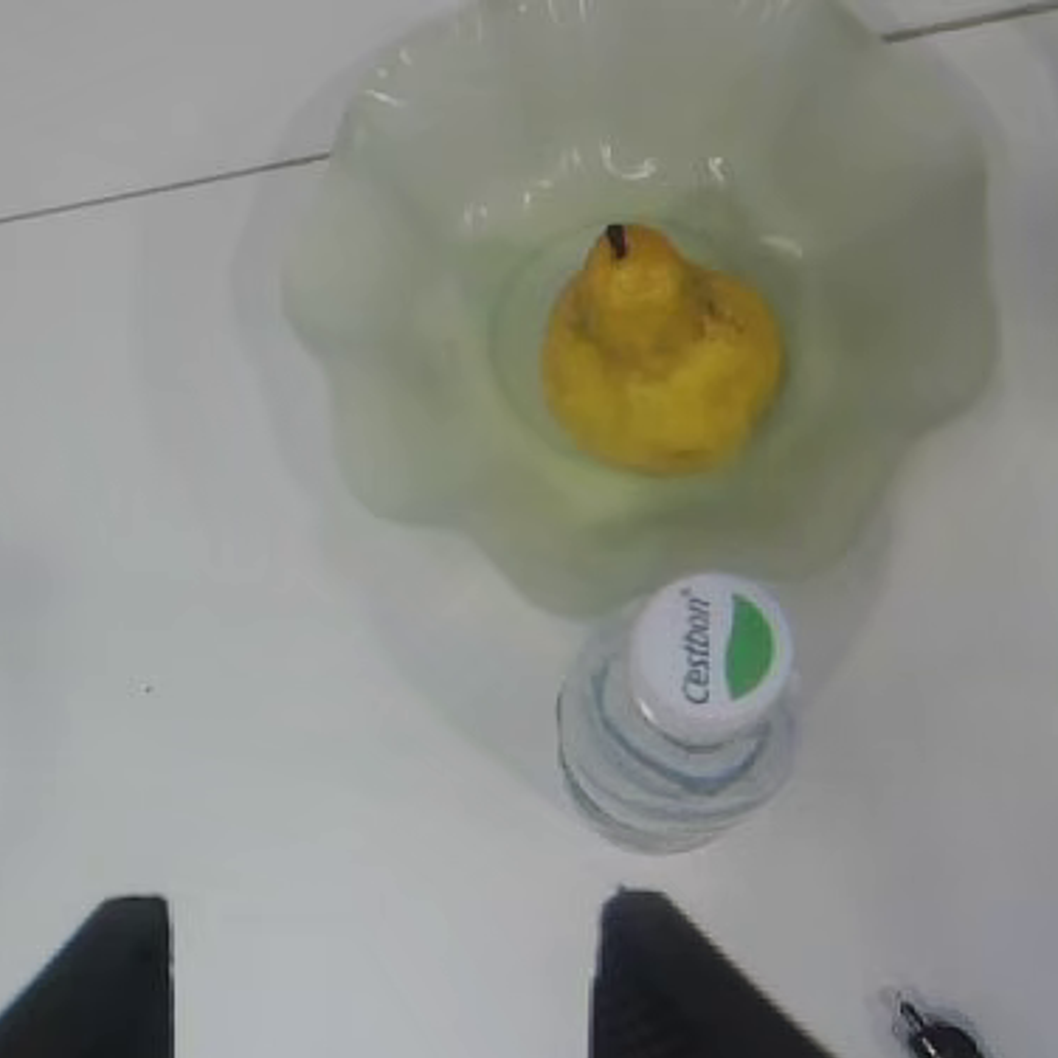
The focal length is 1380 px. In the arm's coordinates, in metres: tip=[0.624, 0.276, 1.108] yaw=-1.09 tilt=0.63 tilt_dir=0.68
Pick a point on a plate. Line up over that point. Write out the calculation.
Plate: pixel (406, 423)
Going straight down, the gripper lands at: (504, 987)
Error right in the picture ≈ -0.028 m
Error up in the picture ≈ 0.179 m
Picture right, in the arm's axes = (cos(yaw), sin(yaw)) = (cos(-1.09), sin(-1.09)) = (0.462, -0.887)
Picture up, in the arm's axes = (-sin(yaw), cos(yaw)) = (0.887, 0.462)
Move = error right × picture right + error up × picture up = -0.028 × (0.462, -0.887) + 0.179 × (0.887, 0.462) = (0.146, 0.108) m
Target = tip + move = (0.624, 0.276) + (0.146, 0.108) = (0.770, 0.384) m
Length of the move = √(0.146² + 0.108²) = 0.182 m
Lined up already (within 0.02 m)? 0.182 ≥ 0.02, so no
